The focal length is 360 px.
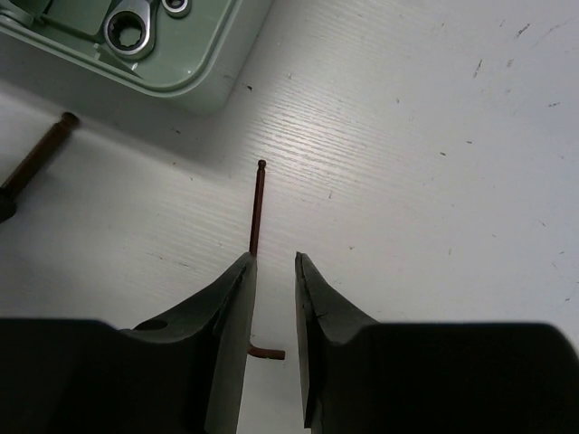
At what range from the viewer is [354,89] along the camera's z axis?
260mm

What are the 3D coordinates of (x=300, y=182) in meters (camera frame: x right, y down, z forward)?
(0.008, -0.030, 0.261)

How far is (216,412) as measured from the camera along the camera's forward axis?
0.08 meters

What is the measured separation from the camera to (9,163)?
0.832ft

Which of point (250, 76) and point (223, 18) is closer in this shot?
point (223, 18)

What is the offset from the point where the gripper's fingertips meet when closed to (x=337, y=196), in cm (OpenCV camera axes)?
(4.2, -3.6, 11.3)

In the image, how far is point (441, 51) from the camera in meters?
0.26

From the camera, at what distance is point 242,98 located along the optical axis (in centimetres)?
25.7

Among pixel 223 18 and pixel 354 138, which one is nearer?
pixel 223 18

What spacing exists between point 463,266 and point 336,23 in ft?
0.67

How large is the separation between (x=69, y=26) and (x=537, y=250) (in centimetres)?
37.6

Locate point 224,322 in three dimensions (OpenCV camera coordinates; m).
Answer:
(-0.016, 0.025, 0.088)

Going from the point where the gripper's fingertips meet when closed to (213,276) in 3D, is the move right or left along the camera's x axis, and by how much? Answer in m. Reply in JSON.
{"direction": "left", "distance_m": 0.050}

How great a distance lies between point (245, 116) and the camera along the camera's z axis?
25.8cm

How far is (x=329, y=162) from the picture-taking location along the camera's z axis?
26.1 centimetres

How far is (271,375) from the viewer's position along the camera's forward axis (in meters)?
0.27

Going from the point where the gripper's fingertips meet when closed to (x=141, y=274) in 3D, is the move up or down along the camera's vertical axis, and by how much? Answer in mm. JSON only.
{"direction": "down", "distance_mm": 22}

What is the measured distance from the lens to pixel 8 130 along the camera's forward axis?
0.25 meters

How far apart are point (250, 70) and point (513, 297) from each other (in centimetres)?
26.1

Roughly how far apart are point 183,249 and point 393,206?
0.520ft

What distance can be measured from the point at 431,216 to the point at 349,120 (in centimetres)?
9.4

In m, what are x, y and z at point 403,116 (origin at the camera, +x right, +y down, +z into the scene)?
(0.085, -0.079, 0.261)

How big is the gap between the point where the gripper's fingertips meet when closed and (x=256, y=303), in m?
0.12

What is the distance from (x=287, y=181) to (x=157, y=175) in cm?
9.4
